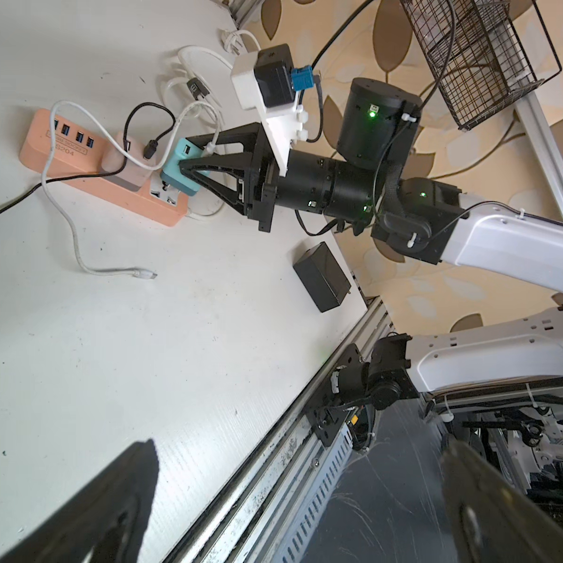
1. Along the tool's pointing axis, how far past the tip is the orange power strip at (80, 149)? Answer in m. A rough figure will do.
0.28 metres
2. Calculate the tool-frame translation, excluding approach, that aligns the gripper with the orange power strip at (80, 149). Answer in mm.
left 220 millimetres and up 56 millimetres
